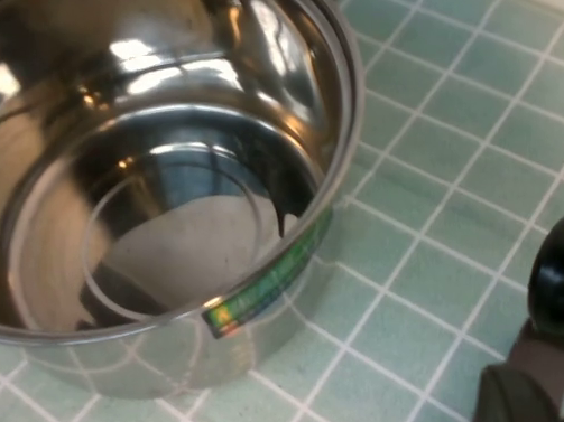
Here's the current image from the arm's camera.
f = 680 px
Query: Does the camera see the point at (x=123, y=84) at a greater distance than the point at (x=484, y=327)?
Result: Yes
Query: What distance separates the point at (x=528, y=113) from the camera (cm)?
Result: 43.9cm
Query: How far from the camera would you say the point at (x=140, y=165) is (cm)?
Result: 43.6cm
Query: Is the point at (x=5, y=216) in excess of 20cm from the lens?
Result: Yes
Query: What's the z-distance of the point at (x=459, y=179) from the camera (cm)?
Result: 41.7cm
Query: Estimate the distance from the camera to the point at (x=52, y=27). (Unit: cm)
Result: 38.5cm
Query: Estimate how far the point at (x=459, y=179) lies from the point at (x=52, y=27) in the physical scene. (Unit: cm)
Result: 25.2cm
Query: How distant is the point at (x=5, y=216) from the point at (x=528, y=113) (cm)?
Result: 32.7cm
